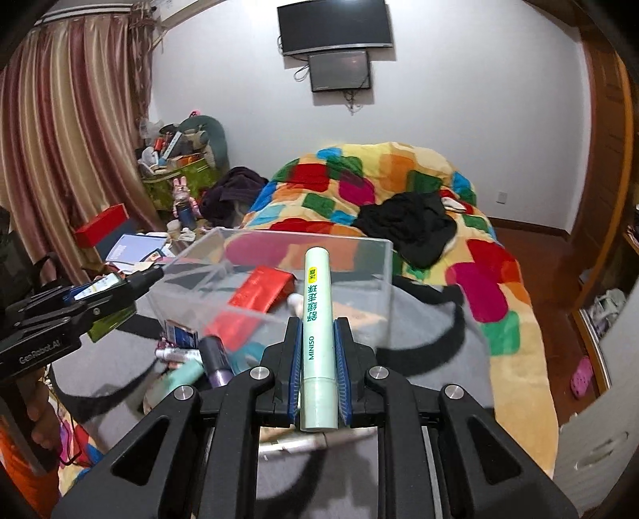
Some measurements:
For the log: distance between the pale MINISO tube at 318,331 and the spot at 519,254 in millimeters? Digits only. 1852
How far does the camera sit from the pale MINISO tube at 318,331 in millimeters? Digits only. 111
How far does the camera sit from the spot at 518,341 in millimeters? Digits only. 331
dist the spot at 497,261 to the spot at 463,91 in millimeters? Digits only. 1397
The spot at 431,274 closer than 1100 millimeters to the lens? Answer yes or no. Yes.
Which lies at a shorter distance from the camera: the spot at 266,250 or the spot at 118,191? spot at 266,250
Need to know the nearer one: the spot at 463,91 or the spot at 519,254. spot at 463,91
